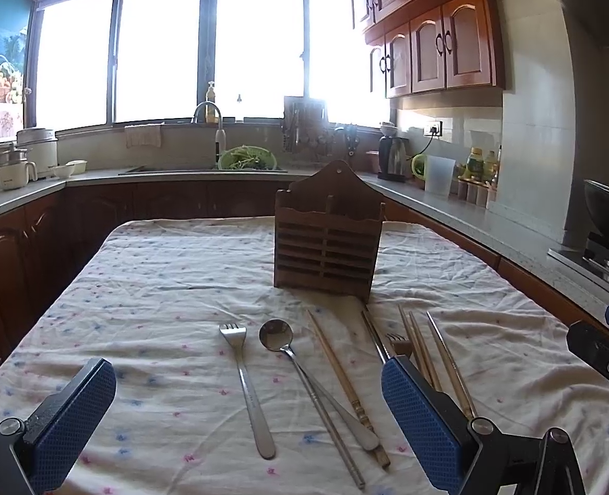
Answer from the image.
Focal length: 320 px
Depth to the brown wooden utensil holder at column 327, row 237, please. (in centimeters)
43.3
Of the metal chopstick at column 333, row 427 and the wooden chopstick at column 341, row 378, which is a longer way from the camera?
wooden chopstick
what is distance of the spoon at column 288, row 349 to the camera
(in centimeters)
32.5
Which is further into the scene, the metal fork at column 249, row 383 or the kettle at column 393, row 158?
kettle
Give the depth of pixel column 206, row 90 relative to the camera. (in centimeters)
173.3
